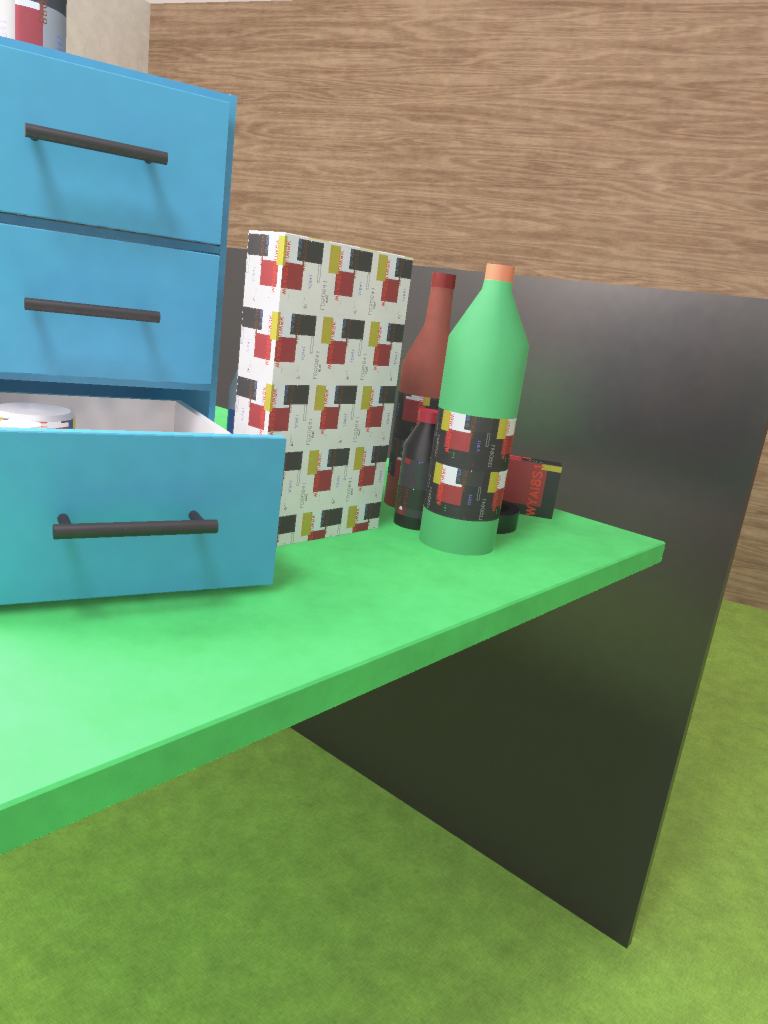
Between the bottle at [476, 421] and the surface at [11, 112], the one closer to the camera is the surface at [11, 112].
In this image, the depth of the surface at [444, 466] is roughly 0.837 meters.
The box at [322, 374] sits 0.777 meters from the camera.
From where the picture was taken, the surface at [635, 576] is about 1.367 meters away.
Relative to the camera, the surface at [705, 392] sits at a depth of 1.250 meters.
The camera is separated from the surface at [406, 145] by 3.738 meters.
